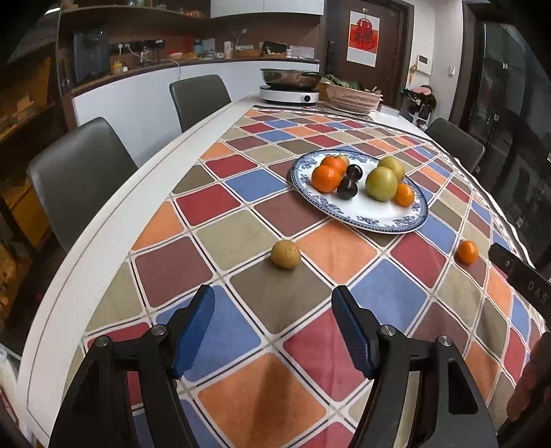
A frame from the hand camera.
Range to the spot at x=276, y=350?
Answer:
Roughly 141 millimetres from the viewpoint.
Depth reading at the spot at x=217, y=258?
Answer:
200 millimetres from the camera.
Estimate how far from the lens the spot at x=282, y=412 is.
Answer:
Roughly 107 millimetres from the viewpoint.
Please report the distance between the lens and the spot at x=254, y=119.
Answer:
I'd estimate 538 millimetres.
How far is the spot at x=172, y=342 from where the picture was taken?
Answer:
Roughly 69 millimetres from the viewpoint.
